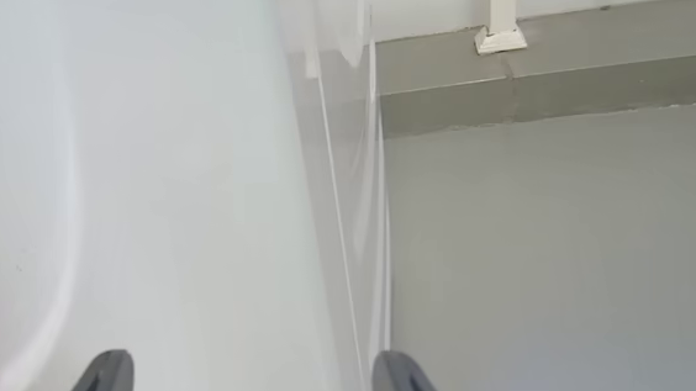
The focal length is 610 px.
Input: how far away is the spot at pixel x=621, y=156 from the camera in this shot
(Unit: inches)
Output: 32.1
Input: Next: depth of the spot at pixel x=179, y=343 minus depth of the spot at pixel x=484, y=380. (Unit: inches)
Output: -12.8
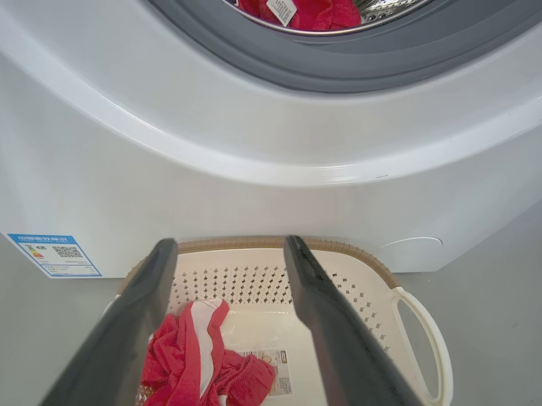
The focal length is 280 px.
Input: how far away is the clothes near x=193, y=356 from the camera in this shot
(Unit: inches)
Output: 11.3
